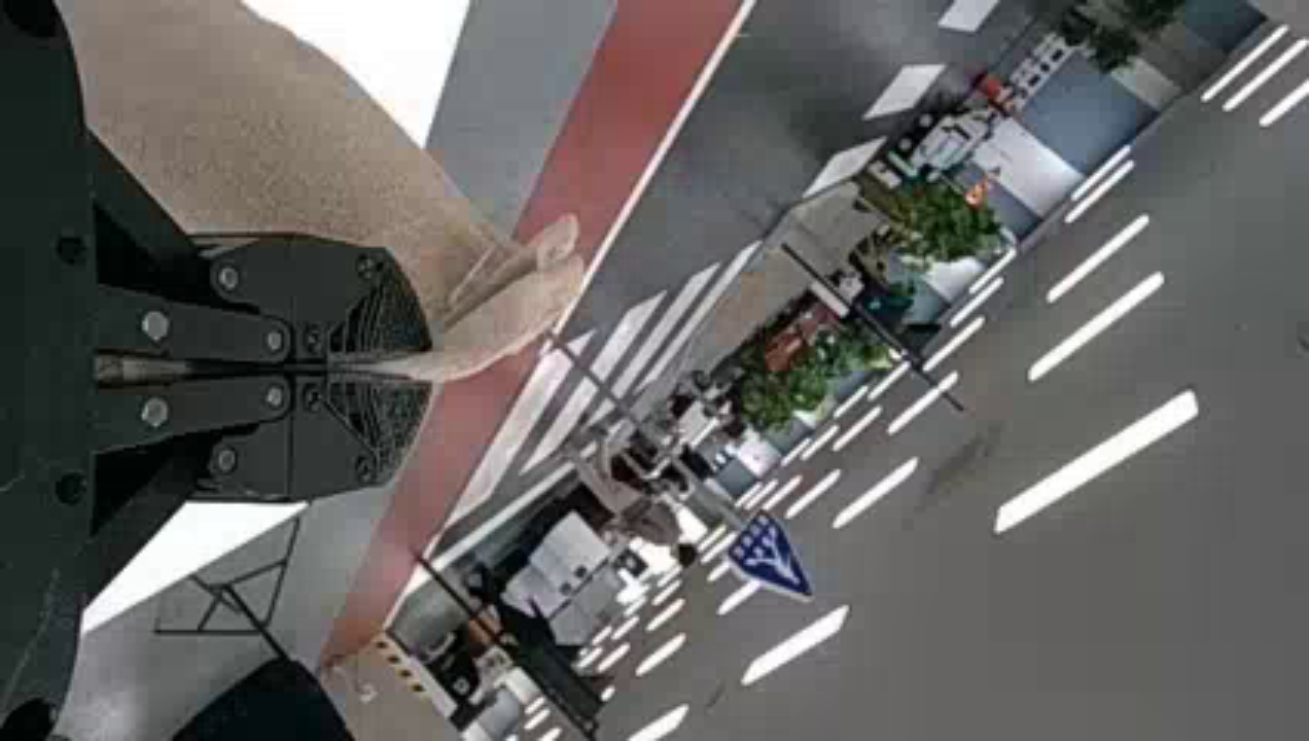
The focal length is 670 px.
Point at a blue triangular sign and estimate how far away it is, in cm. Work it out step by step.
Position in the image: (767, 560)
Edge pixels: (740, 534), (809, 580)
Span in pixels = √((809 - 740)² + (580 - 534)²) = 83 px
Physical span ≈ 43.3 cm
Distance = focal length · physical span / span in pixels = 670 · 43.3 / 83 = 349.5 cm
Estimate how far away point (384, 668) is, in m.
6.288
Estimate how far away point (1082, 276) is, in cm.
744.3
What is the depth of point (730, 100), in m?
3.514
